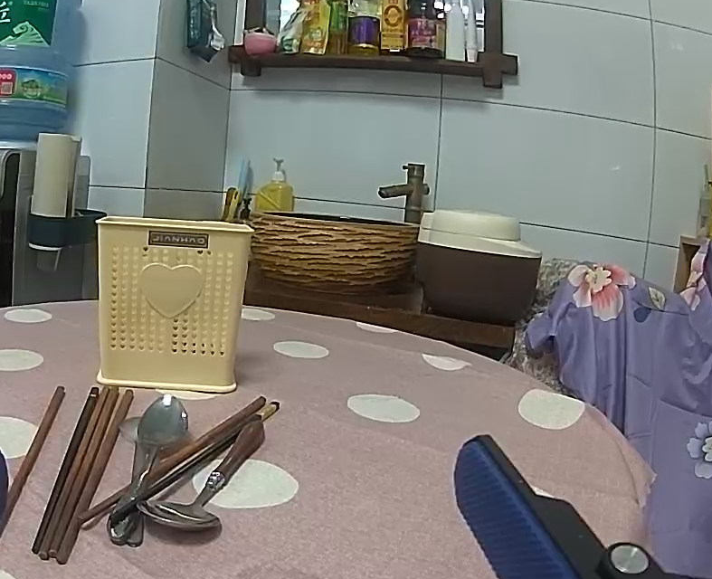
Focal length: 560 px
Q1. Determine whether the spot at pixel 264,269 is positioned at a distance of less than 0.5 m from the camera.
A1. No

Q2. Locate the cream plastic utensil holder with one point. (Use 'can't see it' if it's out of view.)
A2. 174,315

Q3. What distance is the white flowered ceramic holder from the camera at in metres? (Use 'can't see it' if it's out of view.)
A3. can't see it

